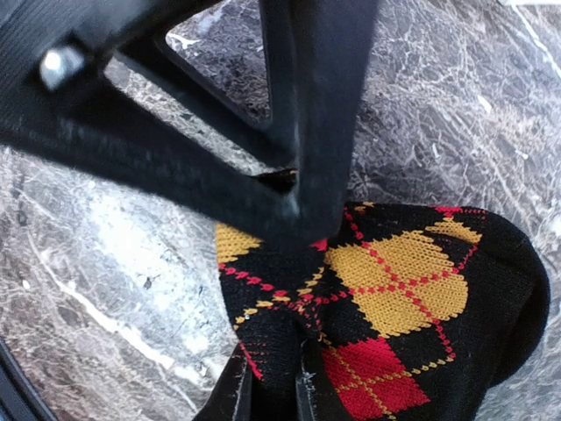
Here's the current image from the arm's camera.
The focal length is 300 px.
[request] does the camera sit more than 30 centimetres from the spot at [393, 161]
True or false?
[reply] false
